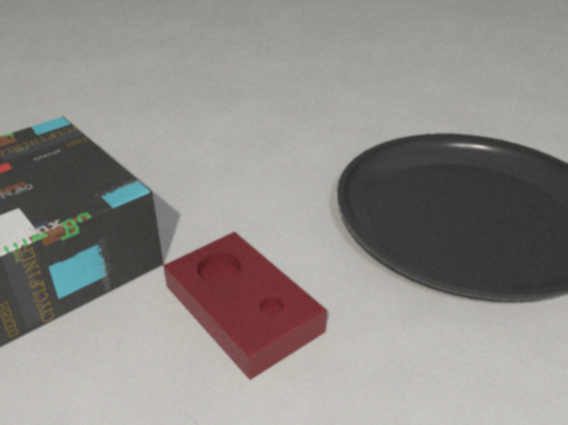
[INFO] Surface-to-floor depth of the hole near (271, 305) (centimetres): 0.5
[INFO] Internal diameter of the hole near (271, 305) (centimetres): 1.1
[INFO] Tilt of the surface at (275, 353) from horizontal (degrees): 90
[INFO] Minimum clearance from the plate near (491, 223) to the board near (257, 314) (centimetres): 4.5
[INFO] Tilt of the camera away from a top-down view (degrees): 53
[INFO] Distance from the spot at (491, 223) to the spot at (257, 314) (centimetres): 15.4
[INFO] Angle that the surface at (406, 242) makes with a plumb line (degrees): 90
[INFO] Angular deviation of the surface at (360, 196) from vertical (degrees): 63
